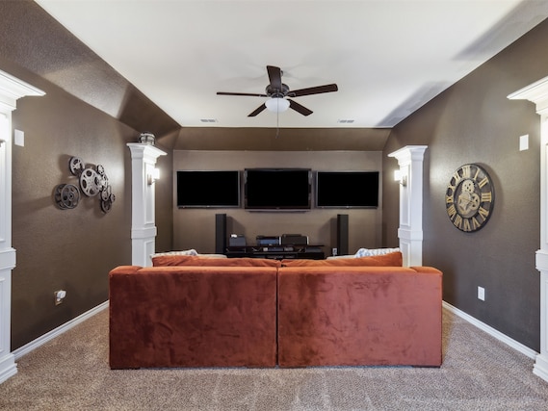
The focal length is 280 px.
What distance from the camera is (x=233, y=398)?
1822 mm

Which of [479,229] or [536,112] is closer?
[536,112]

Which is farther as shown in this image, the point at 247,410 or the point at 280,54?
the point at 280,54

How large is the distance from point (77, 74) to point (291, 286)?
9.51 feet

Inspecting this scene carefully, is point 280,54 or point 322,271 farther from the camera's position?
point 280,54

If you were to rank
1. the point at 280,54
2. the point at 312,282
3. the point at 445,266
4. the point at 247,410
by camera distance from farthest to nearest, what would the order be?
the point at 445,266 → the point at 280,54 → the point at 312,282 → the point at 247,410

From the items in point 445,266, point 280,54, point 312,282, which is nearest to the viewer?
point 312,282

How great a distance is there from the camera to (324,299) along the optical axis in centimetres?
205

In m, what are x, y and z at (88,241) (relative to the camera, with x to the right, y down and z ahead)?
(-2.12, 0.41, 3.19)

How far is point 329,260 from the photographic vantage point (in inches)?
89.6

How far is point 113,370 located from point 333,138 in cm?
476

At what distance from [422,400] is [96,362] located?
241 cm

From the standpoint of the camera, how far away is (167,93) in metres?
3.64

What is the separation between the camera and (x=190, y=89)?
347 centimetres

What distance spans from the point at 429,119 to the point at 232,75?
2720mm

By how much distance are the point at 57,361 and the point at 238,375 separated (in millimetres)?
1502

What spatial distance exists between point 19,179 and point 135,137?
201cm

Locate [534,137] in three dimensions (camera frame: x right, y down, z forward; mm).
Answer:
(2129, -558, 2266)

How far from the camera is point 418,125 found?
4156 mm

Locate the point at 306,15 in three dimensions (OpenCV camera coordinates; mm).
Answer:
(251, -1449, 2131)

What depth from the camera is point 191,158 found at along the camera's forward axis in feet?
18.8

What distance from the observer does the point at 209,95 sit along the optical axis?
12.1ft

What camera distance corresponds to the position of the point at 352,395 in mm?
1846
